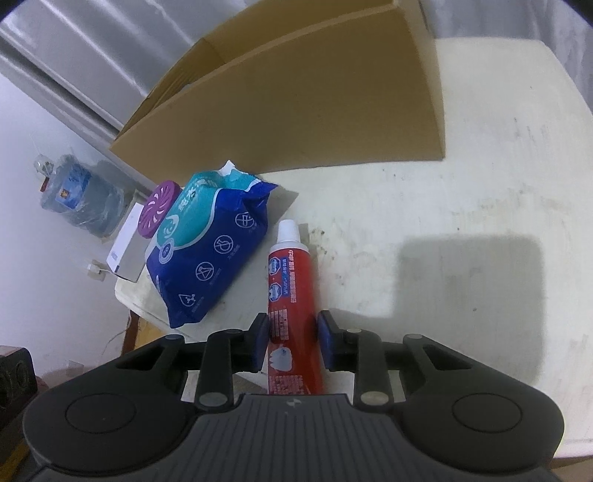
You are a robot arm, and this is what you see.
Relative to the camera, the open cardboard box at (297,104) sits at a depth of 0.164 m.
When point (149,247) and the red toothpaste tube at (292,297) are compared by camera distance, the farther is point (149,247).
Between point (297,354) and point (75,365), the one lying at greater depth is point (75,365).
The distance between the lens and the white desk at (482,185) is 0.149 m.
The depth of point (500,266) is 0.127 m.
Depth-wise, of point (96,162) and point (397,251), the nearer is point (397,251).
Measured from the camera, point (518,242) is 0.124 m away.
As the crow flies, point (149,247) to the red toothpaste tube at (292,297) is 0.153 m.
